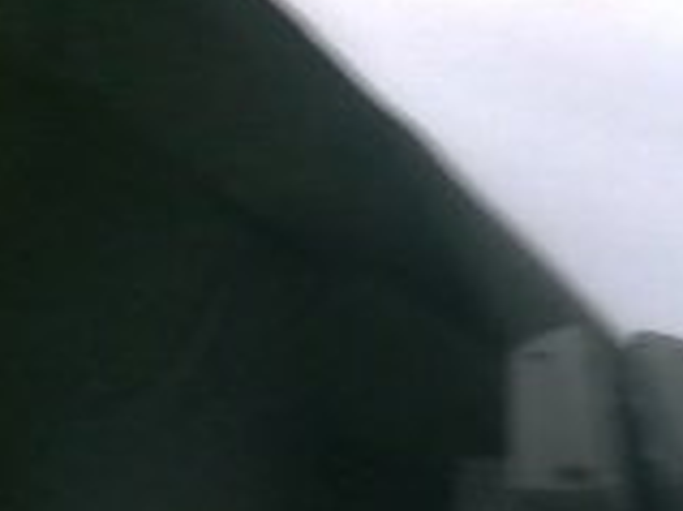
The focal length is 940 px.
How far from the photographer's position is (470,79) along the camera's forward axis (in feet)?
0.506

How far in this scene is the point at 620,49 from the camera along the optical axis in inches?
6.00

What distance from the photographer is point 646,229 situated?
0.449 feet

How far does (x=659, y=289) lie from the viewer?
133 mm

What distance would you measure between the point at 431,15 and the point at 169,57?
45 mm

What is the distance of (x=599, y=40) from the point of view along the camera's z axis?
0.154 metres

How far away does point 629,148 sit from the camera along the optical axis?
5.66 inches

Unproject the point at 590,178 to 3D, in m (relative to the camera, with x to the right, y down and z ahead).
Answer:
(0.039, -0.012, 0.142)

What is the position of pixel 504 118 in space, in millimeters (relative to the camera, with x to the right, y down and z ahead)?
(26, -22, 150)

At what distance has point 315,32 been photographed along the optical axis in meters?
0.162

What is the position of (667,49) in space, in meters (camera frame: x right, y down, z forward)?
(0.054, -0.034, 0.152)

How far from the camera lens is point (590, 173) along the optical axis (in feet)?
0.469

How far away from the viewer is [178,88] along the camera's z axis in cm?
16.6
